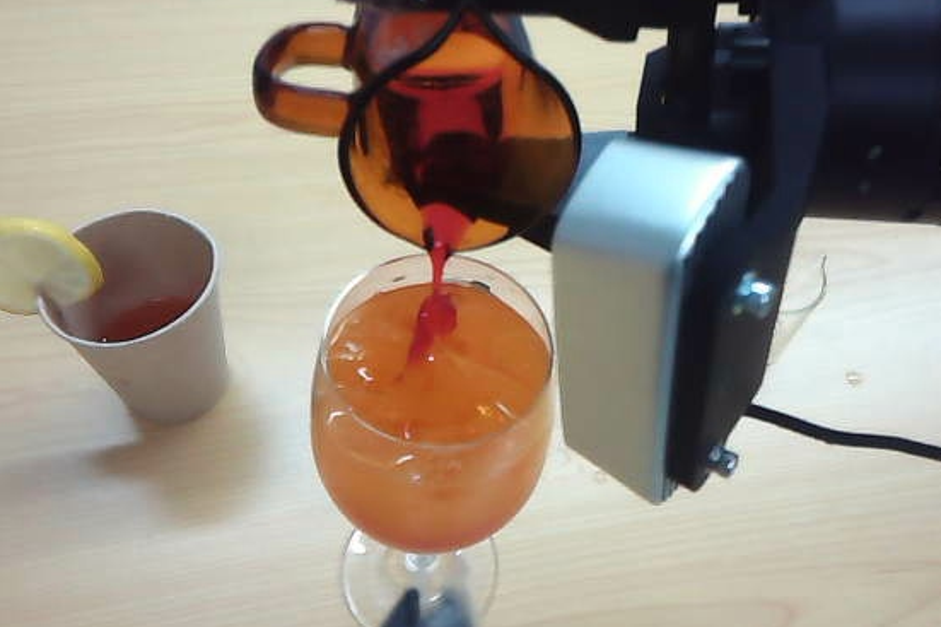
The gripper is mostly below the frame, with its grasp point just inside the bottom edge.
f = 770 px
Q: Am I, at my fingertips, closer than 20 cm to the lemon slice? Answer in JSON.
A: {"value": false}
